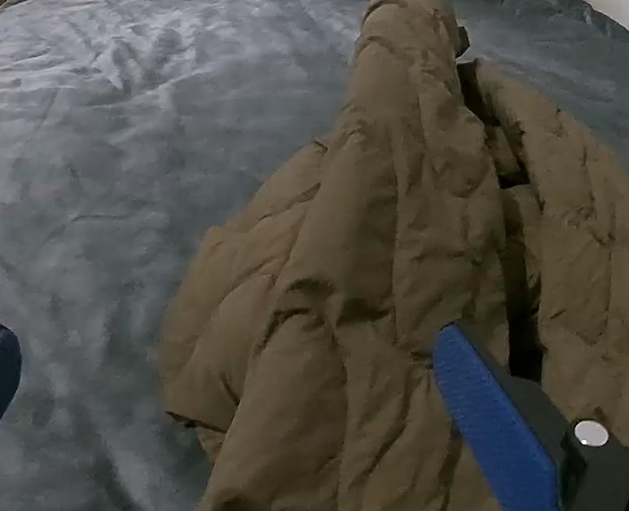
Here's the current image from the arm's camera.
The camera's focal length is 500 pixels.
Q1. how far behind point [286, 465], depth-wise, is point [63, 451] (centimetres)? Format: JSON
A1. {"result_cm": 9.2}

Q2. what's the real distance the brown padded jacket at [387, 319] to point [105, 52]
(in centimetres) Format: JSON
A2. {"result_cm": 80.6}

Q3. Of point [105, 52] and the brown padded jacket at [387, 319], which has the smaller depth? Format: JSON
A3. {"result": "brown padded jacket at [387, 319]"}

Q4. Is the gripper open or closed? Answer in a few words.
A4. It is open

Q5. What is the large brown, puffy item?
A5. A padded jacket

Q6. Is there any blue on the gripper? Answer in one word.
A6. Yes

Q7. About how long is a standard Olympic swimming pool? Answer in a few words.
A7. 50 metres

